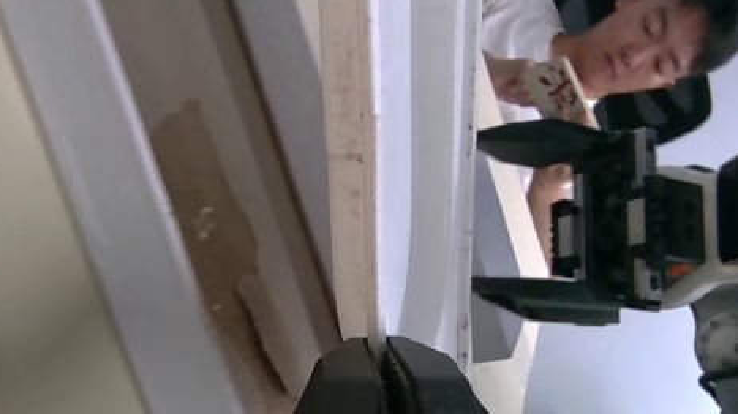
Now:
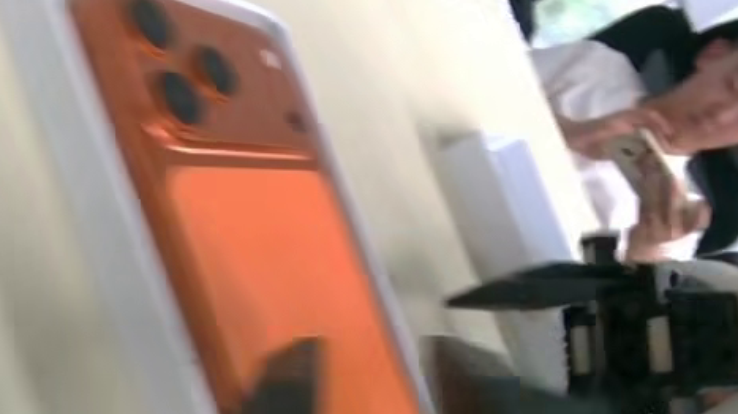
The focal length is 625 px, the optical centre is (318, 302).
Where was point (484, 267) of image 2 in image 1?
hidden
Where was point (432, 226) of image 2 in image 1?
hidden
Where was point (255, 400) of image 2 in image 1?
on the gripper
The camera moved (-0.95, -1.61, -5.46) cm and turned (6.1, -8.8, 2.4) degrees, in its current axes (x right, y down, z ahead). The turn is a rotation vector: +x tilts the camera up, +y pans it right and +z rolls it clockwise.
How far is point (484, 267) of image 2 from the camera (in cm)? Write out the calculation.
Same point in image 1: hidden, so can't triangulate
Depth ≈ 34.5 cm
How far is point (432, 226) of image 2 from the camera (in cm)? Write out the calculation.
Same point in image 1: hidden, so can't triangulate
Depth ≈ 30.4 cm
